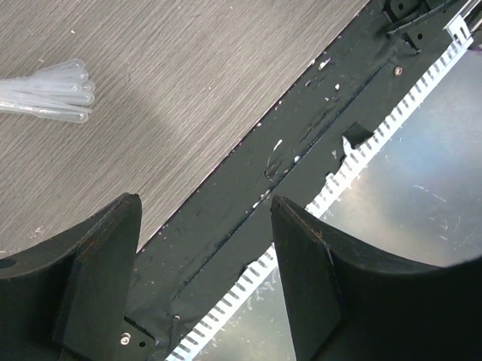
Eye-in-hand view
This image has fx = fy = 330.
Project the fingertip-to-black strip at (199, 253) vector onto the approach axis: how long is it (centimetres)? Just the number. 6.1
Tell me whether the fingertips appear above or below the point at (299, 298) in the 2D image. above
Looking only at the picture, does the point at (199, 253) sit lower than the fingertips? yes
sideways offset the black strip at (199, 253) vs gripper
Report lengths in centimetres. left: 0.9
